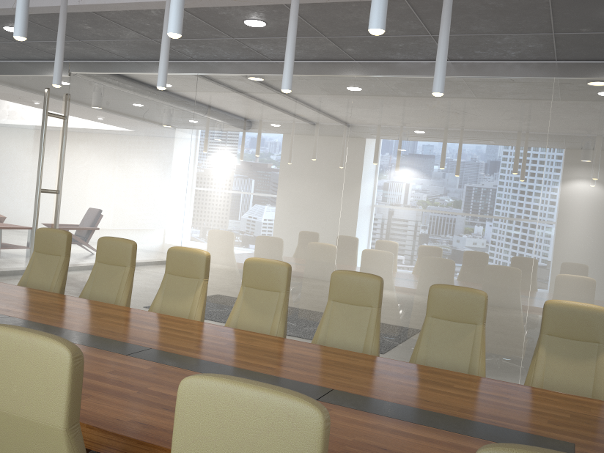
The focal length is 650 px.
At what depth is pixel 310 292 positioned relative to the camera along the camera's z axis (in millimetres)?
7247

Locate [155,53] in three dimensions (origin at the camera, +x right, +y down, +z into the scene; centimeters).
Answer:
(-173, -205, 760)

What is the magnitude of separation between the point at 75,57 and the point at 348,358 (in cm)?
597

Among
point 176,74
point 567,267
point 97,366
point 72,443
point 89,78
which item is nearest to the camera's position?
point 72,443

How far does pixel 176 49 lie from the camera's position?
24.0 ft

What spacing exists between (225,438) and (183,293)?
4.14m

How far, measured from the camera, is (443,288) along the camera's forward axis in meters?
4.94

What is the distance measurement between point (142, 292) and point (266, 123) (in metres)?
2.65

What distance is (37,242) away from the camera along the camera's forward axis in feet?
21.2

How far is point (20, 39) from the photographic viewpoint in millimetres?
3454

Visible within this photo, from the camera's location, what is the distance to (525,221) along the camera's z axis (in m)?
6.41

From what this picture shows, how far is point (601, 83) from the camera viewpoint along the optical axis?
6168 mm

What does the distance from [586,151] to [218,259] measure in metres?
4.10

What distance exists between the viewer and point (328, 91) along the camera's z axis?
7.19 m

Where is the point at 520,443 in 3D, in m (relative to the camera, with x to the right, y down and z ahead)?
(1.01, 1.00, 3.05)

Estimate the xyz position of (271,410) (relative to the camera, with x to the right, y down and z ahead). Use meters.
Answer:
(-0.08, 0.47, 1.66)

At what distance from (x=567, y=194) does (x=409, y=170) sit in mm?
1534

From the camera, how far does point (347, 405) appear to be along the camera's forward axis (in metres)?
3.33

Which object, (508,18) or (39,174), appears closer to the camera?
(508,18)

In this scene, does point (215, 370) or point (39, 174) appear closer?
point (215, 370)

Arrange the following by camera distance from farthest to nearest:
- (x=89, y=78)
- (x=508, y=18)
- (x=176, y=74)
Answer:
1. (x=89, y=78)
2. (x=176, y=74)
3. (x=508, y=18)

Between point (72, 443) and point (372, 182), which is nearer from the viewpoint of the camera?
point (72, 443)

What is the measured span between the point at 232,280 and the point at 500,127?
340 cm
